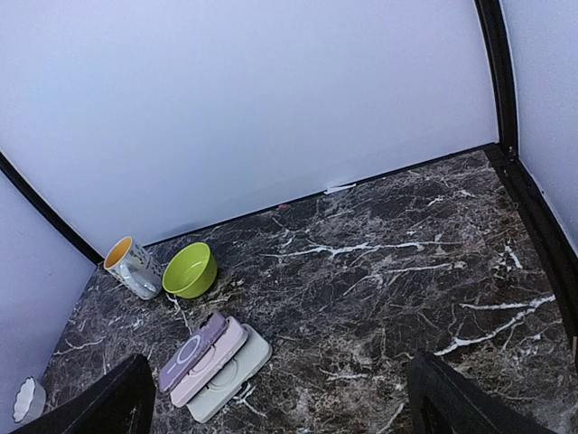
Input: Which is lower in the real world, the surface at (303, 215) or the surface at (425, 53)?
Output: surface at (303, 215)
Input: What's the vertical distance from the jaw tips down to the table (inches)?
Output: 9.8
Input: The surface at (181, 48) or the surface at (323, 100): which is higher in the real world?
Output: surface at (181, 48)
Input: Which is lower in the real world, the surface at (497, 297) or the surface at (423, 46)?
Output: surface at (497, 297)
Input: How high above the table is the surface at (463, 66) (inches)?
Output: 5.5
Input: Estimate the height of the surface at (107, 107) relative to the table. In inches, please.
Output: 13.7
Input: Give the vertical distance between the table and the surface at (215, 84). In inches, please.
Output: 10.4
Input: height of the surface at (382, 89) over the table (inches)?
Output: 5.6
